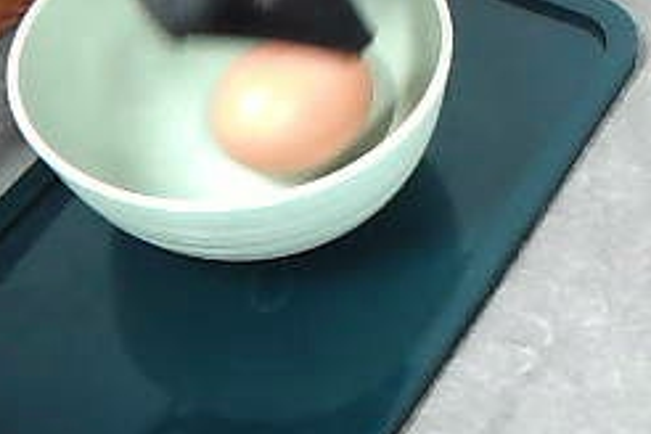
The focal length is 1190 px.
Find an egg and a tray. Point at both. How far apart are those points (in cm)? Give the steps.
Egg: at (292, 104), depth ≈ 36.6 cm
Tray: at (199, 408), depth ≈ 36.5 cm
Offset in the image plane ≈ 9.7 cm
Depth offset = 36.6 - 36.5 = 0.1 cm
Straight-line distance = √(offset in the image plane² + depth offset²) = √(9.7² + 0.1²) = 9.7 cm
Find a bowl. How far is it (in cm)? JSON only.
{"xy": [109, 96], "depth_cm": 39.0}
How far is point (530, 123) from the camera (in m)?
0.43
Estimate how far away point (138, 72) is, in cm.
40.0
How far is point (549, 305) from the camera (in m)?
0.39
